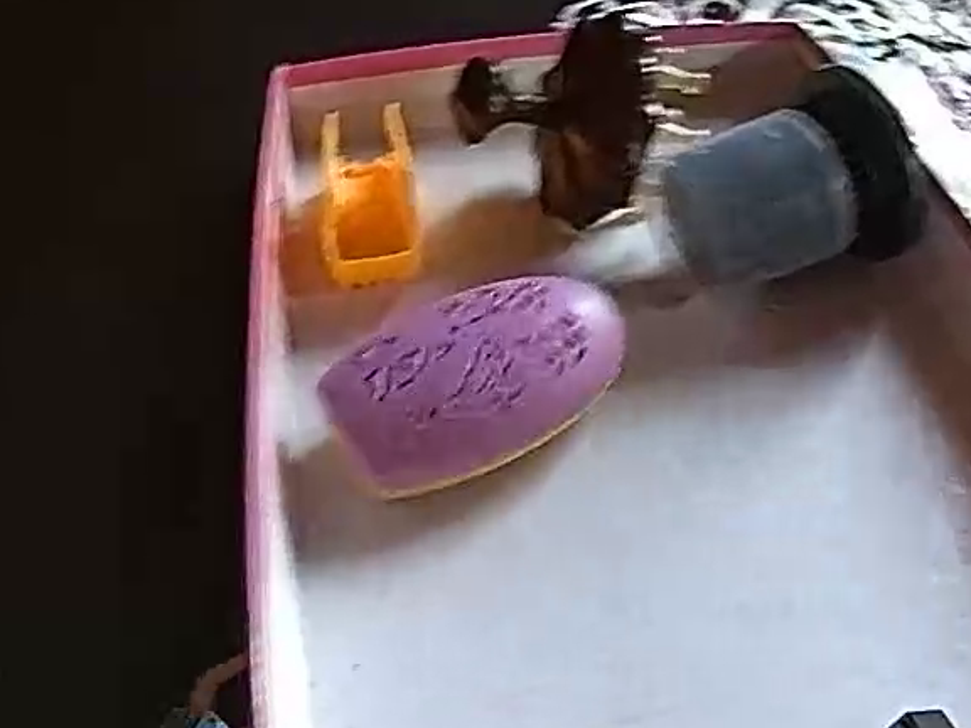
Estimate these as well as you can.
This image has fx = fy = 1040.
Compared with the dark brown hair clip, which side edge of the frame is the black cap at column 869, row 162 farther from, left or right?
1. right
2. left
2. left
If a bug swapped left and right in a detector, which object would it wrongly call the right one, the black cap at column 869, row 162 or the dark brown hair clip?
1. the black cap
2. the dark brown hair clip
2. the dark brown hair clip
